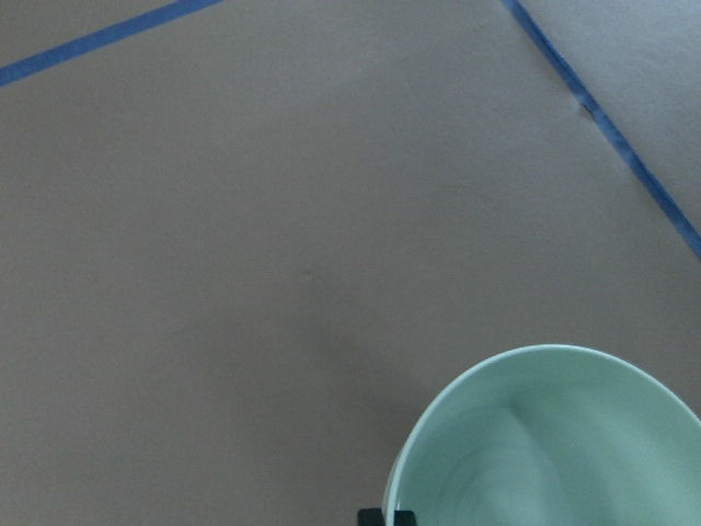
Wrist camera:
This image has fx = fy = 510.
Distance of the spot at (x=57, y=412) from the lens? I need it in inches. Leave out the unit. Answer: 8.7
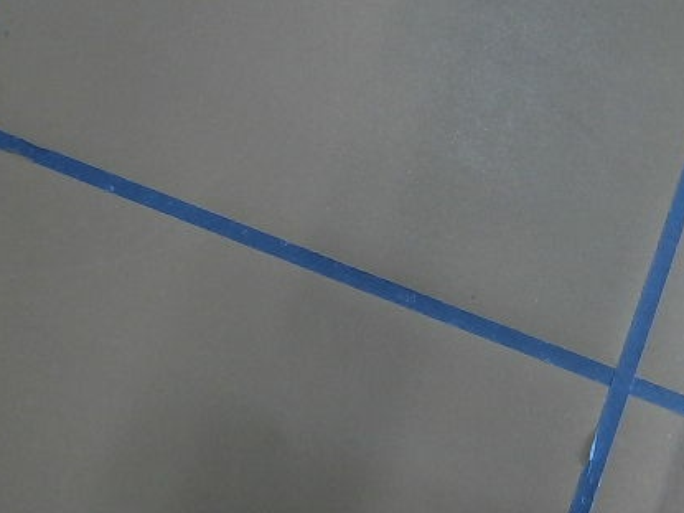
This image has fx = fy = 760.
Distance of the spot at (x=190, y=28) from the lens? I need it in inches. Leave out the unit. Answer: 17.0
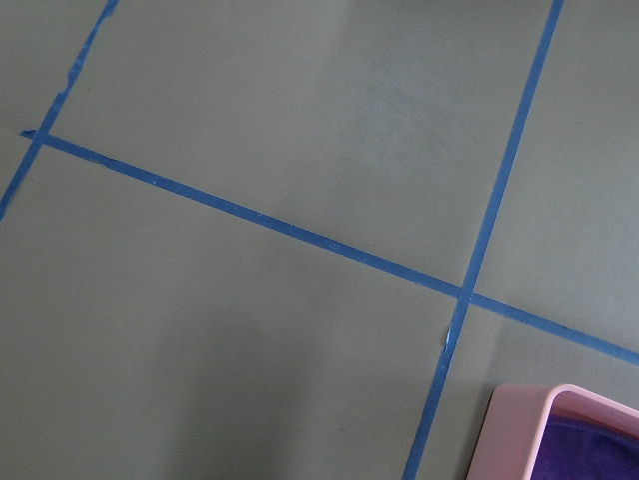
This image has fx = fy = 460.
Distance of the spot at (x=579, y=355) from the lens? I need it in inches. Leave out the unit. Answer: 15.3
